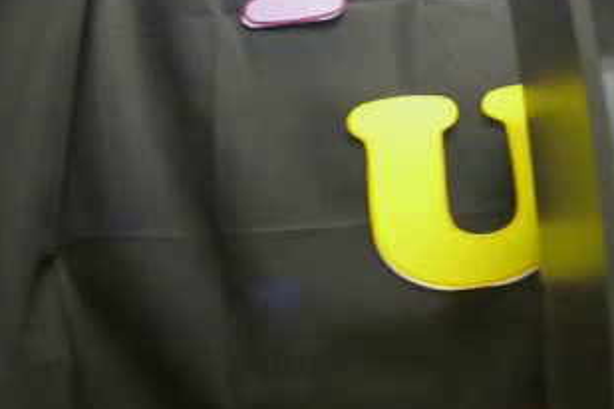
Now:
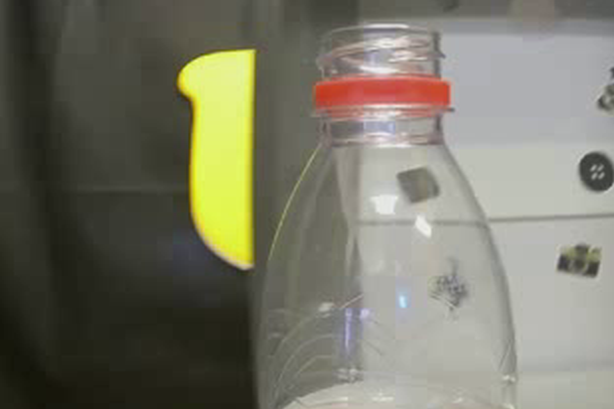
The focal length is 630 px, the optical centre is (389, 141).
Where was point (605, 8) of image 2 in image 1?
out of view
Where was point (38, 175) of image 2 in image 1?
[202, 217]
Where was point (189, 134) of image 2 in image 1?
[365, 172]
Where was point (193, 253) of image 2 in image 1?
[369, 276]
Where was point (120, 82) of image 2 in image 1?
[285, 128]
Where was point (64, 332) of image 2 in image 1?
[239, 362]
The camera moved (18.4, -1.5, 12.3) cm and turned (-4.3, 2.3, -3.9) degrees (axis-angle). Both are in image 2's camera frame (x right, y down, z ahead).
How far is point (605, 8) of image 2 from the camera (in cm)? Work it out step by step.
Same point in image 1: out of view, so can't triangulate
Depth by eye: about 63.1 cm
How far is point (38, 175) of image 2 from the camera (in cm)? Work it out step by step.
Same point in image 1: (202, 217)
Lens distortion: too large to triangulate
Depth by eye: about 84.7 cm
